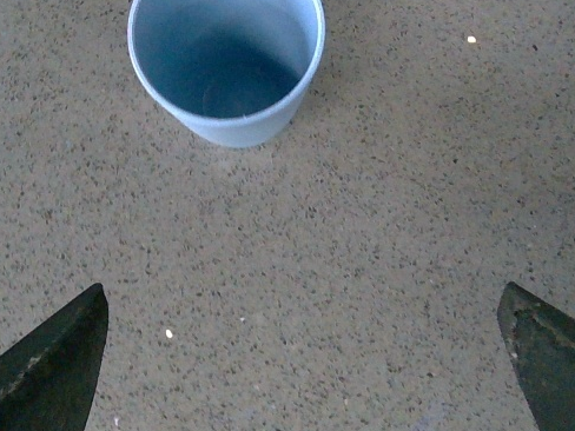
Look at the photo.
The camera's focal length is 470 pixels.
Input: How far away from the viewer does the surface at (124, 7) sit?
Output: 29.1 centimetres
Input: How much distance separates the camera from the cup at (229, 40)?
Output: 25.6 centimetres
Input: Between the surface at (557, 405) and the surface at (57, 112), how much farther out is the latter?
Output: 19.5 centimetres
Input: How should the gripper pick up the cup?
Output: Close the fingers gently around its outer sides, or pinch its wall at the rim, keeping it upright.
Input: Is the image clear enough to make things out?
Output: Yes, it is a little soft, but the main shapes and the speckled surface are easy to see.
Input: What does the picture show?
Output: A light blue cup stands on a speckled grey-brown surface, with two dark gripper fingers at the lower corners.
